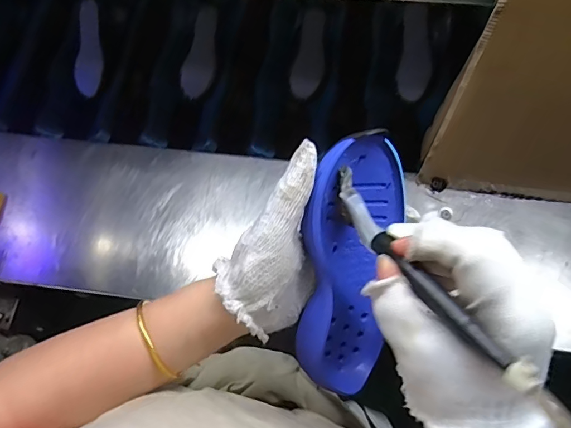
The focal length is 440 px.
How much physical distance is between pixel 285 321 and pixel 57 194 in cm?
53.1

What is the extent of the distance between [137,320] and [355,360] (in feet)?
0.56

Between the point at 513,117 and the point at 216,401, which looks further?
the point at 513,117

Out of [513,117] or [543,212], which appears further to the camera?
[543,212]

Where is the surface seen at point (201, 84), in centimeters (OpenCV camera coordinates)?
(-15.2, -23.4, 80.3)

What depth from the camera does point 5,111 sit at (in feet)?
2.68

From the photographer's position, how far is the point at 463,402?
21.9 cm

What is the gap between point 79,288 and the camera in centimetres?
64.5

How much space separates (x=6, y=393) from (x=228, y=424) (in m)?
0.14

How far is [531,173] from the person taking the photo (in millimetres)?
618

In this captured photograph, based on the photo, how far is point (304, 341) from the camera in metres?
0.33

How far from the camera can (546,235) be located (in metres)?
0.64

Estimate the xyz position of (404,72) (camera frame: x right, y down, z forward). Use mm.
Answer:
(210, -249, 780)

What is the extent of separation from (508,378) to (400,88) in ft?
2.18

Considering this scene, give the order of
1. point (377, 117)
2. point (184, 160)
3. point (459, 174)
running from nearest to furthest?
point (459, 174) → point (184, 160) → point (377, 117)

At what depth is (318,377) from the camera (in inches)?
13.01

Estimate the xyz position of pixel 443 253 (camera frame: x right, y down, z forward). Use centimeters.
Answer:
(8.1, 2.0, 22.7)

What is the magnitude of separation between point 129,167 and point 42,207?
0.486ft

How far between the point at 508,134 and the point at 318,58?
0.36m

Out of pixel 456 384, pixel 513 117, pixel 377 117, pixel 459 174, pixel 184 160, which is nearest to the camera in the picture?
pixel 456 384

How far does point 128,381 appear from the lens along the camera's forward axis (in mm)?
299

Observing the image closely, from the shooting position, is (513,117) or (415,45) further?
(415,45)

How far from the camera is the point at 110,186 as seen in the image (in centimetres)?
70.0
